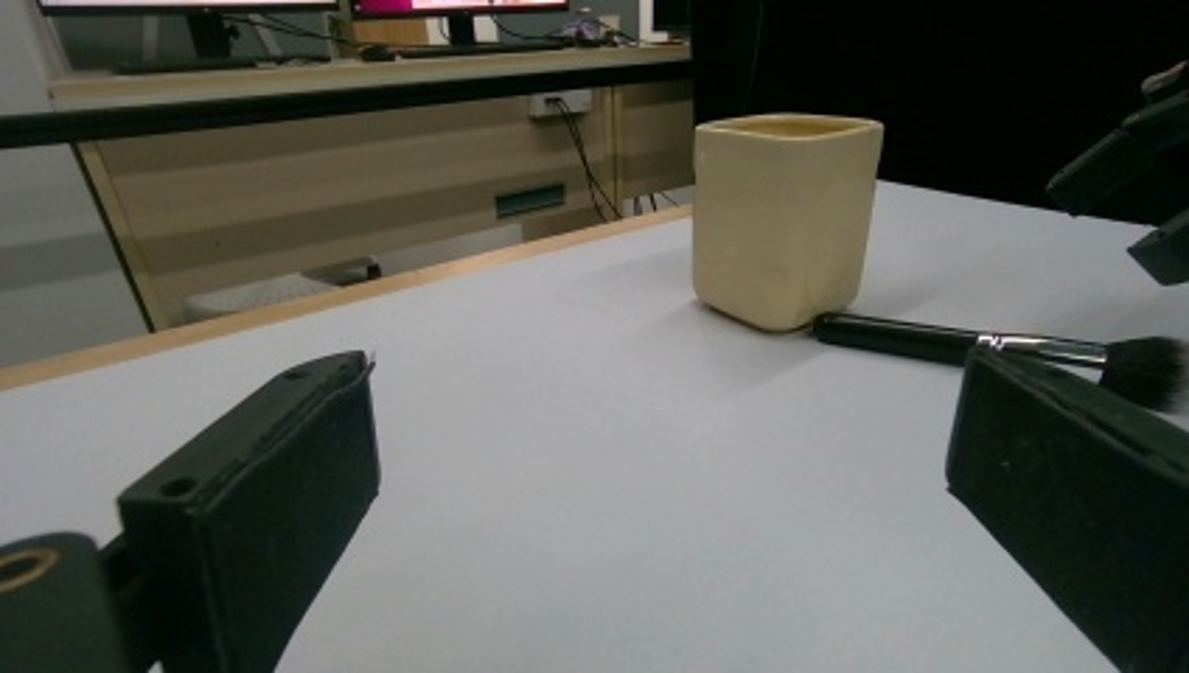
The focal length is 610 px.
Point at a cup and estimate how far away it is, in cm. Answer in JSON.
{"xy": [786, 166], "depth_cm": 30.0}
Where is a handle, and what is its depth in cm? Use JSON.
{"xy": [923, 343], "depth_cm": 31.1}
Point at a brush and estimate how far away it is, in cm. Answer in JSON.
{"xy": [1142, 365], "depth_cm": 26.8}
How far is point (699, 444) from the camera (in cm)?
26.1
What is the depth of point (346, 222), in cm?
139.5
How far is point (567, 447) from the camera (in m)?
0.26
